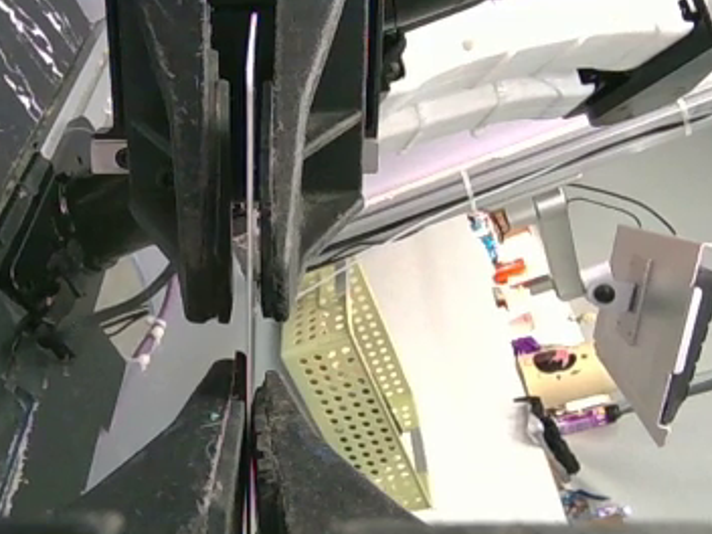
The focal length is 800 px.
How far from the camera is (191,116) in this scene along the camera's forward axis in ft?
0.494

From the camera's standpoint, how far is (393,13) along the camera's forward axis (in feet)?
0.922

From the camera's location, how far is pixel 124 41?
189 mm

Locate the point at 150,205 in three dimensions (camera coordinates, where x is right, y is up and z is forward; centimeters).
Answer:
(-5.0, 1.5, 19.1)

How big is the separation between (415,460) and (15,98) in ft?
2.249

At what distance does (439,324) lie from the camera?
296.3 cm

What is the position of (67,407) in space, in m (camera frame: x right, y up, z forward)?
(-0.162, -0.079, 0.430)

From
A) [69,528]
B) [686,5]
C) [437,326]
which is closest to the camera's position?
[69,528]

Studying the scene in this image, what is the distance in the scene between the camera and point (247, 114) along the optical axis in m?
0.198

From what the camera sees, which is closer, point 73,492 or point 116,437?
point 73,492

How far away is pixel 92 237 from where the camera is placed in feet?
1.586

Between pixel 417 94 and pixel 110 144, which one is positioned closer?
pixel 110 144

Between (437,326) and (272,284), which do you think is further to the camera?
(437,326)

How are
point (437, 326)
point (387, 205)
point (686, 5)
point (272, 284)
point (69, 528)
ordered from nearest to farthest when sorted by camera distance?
point (69, 528) → point (272, 284) → point (686, 5) → point (387, 205) → point (437, 326)

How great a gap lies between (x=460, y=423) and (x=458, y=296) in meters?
0.533

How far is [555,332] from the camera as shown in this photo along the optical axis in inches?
122.83

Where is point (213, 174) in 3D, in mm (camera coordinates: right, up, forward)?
(-27, 17, 148)

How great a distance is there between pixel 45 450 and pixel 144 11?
30.3 centimetres

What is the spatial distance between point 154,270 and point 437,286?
251.1 centimetres

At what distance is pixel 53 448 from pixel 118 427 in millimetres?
72

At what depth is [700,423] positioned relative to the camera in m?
2.895

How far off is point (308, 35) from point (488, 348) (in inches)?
109.64

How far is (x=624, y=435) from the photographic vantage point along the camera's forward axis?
2893 mm
